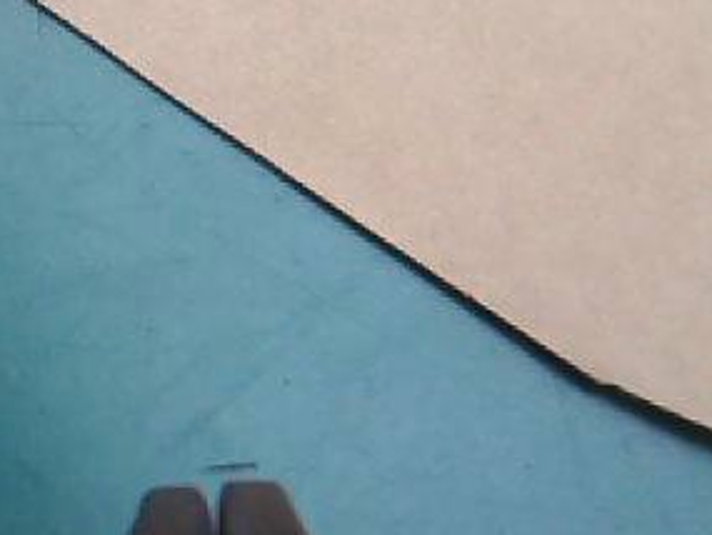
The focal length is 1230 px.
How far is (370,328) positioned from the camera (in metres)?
0.228

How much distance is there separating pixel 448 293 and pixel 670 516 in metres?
0.053

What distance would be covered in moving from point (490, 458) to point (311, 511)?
3.3 centimetres

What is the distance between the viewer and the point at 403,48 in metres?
0.246

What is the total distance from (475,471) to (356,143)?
2.57 inches

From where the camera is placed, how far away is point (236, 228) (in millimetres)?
232

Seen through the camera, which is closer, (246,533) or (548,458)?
(246,533)

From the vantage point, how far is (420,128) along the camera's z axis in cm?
24.0

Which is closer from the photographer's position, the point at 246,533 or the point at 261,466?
the point at 246,533

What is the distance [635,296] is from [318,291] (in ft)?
0.188

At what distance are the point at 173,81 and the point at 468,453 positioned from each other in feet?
0.297

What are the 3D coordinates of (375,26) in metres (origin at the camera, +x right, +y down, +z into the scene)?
(0.004, -0.048, 0.247)

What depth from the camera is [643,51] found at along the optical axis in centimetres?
24.9

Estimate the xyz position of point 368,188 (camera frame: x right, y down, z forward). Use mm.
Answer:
(2, -15, 236)

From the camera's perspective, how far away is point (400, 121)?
0.789 ft

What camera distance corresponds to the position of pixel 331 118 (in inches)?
9.44

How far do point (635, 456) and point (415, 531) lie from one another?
4.1 cm

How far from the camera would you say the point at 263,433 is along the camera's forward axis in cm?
22.0

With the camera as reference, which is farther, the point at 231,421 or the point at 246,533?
the point at 231,421

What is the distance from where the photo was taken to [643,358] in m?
0.229

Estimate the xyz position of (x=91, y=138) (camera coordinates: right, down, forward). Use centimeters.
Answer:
(-5.1, -2.5, 23.6)
